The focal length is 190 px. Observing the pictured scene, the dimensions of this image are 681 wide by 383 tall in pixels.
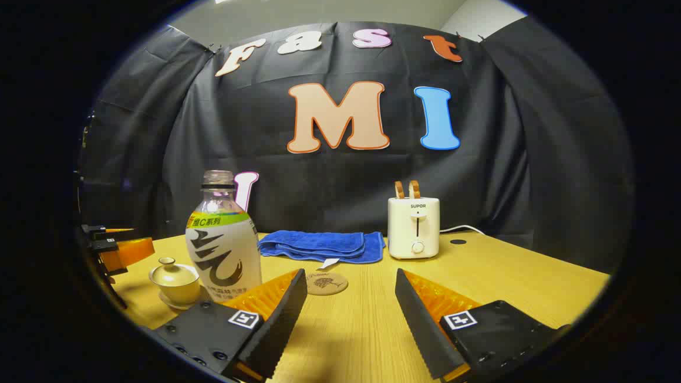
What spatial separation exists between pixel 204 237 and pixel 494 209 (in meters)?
0.814

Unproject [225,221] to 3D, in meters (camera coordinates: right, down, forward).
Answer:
(-0.077, 0.023, 0.107)

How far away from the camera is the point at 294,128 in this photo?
25.67 inches

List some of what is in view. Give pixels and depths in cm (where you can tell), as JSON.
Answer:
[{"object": "teacup", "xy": [174, 279]}, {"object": "coaster", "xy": [327, 282], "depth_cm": 30.8}, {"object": "worktop", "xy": [506, 268]}]

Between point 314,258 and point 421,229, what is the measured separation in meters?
0.266

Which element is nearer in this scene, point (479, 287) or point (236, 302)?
point (236, 302)

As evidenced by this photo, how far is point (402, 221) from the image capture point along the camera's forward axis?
1.284ft

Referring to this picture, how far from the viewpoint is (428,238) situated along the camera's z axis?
37.4cm

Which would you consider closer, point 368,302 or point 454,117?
point 368,302

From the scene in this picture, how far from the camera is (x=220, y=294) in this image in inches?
3.63

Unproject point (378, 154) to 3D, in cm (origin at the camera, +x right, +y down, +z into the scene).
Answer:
(12.8, -14.4, 61.6)

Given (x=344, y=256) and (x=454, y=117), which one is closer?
(x=344, y=256)

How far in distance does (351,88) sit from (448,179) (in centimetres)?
52.6

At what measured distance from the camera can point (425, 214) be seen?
37.2 cm

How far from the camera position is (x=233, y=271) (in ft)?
0.335

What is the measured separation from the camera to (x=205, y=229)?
0.313 ft

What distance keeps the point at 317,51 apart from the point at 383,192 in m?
0.801

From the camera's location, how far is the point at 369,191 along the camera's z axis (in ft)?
2.076
